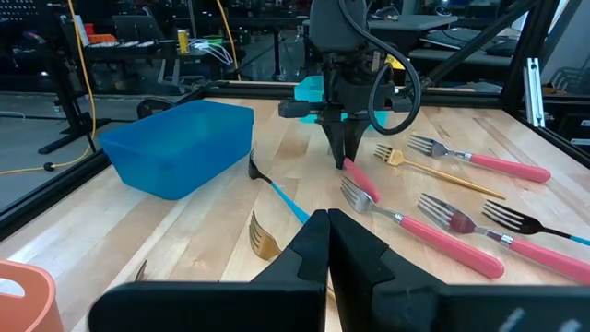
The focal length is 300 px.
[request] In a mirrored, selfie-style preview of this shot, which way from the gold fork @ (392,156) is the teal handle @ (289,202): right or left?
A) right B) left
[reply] A) right
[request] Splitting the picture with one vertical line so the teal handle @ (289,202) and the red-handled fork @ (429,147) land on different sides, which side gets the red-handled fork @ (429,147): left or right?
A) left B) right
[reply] B) right
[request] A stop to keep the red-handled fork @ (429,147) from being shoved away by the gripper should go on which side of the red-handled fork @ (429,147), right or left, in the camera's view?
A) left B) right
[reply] B) right
